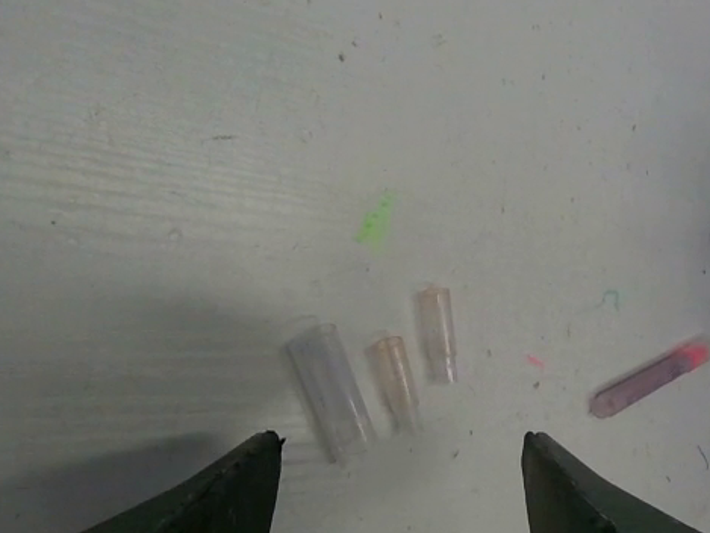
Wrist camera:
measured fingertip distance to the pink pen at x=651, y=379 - 19.0 centimetres
